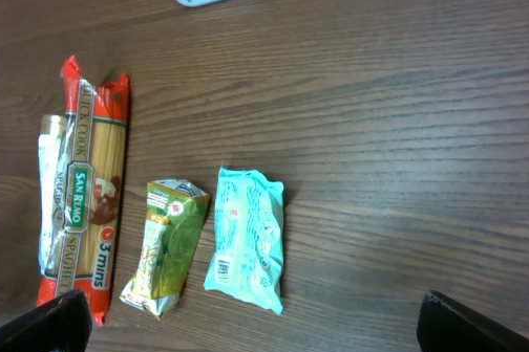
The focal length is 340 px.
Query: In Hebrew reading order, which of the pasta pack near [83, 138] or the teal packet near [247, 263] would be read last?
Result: the pasta pack
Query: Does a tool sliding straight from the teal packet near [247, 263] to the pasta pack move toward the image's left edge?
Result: yes
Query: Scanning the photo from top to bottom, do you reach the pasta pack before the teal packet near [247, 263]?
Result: yes
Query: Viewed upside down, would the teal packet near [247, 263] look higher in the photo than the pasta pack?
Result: yes
